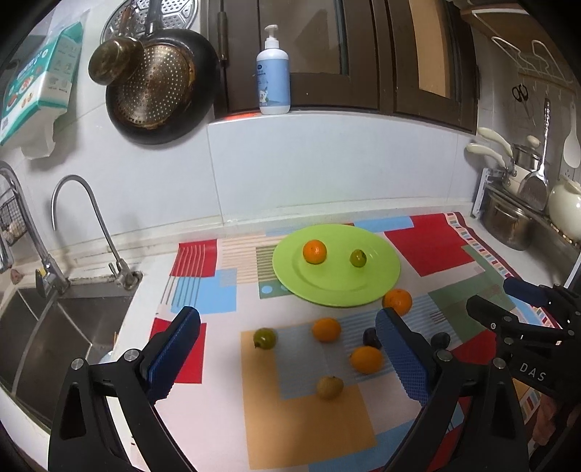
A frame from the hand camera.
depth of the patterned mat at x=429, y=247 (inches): 16
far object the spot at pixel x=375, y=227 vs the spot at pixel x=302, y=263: spot at pixel x=375, y=227
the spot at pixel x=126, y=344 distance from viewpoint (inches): 10
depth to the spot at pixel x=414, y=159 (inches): 17
